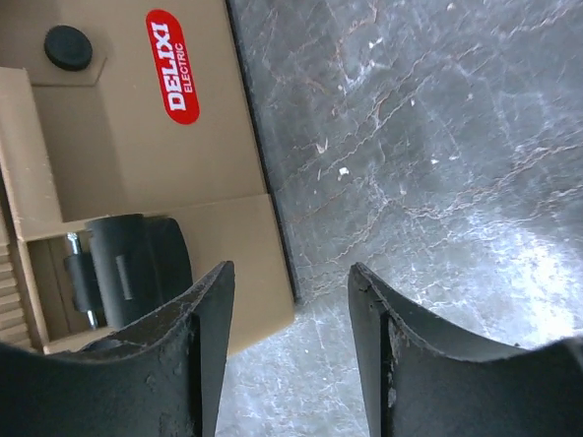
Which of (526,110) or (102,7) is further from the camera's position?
(102,7)

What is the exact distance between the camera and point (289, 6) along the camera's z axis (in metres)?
0.261

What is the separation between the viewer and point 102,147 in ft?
0.744

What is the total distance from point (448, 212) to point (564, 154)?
57 mm

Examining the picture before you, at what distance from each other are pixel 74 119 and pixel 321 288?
0.635 ft

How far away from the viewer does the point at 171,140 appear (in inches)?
10.09

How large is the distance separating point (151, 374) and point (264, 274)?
22.7 centimetres

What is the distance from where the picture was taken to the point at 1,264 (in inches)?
6.80

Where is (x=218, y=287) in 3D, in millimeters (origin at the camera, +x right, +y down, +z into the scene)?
(-23, 21, 119)

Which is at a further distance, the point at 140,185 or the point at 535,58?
the point at 140,185

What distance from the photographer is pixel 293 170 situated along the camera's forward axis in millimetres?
287

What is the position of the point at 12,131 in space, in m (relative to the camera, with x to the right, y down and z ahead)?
(-0.130, -0.041, 0.181)

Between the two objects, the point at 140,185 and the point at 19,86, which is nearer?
the point at 19,86

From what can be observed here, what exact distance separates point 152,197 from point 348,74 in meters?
0.142

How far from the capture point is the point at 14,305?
0.173 metres

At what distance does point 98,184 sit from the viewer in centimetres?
22.2

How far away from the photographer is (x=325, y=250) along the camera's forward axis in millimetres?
276

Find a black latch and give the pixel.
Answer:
(130, 269)
